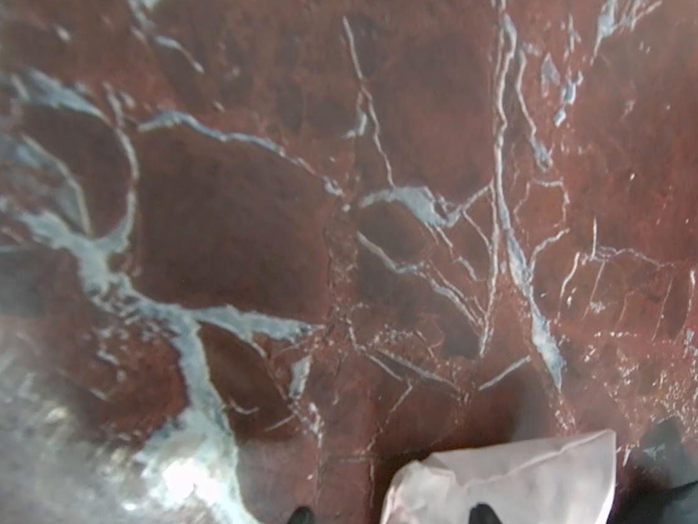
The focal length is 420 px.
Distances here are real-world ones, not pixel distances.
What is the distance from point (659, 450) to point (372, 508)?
0.513 ft

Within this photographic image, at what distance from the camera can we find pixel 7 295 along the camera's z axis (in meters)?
0.083

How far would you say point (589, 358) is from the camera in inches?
5.80

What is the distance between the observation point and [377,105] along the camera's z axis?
0.323 ft

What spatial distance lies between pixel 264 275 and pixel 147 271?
2.3cm

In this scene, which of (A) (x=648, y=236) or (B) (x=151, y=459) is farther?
(A) (x=648, y=236)

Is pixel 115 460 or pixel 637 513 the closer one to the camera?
pixel 115 460

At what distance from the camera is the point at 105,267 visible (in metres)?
0.087

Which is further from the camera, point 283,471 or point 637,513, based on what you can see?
point 637,513

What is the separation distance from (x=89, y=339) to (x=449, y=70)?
0.097 m

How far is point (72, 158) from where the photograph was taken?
0.267 ft

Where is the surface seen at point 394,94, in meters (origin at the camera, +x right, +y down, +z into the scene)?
(0.011, -0.036, 0.099)

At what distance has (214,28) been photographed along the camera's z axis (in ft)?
0.276

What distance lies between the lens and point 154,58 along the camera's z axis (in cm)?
8.2

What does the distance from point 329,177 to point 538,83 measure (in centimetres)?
6.4

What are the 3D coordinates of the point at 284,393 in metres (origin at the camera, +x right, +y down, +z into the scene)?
(-0.016, 0.031, 0.106)

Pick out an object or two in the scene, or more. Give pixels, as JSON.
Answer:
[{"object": "pink fabric", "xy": [525, 496]}]

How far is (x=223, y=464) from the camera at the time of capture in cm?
10.5
